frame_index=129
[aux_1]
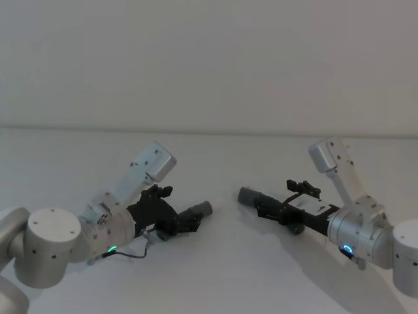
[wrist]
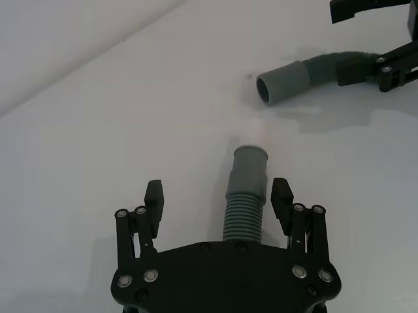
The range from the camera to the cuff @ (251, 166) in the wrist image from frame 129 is 6.5 inches.
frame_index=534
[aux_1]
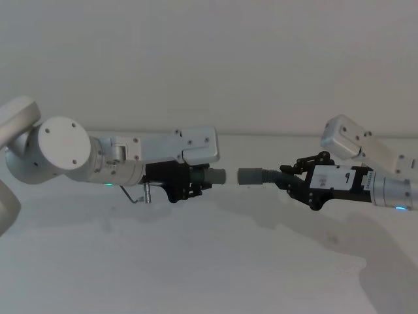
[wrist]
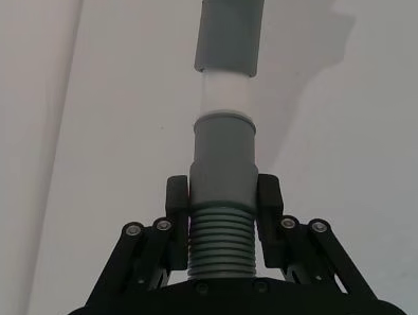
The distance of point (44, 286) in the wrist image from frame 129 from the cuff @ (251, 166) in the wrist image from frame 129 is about 5.3 inches.
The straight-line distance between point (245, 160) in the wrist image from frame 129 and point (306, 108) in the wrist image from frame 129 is 3.6 inches.
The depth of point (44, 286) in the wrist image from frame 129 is 5.3 inches.
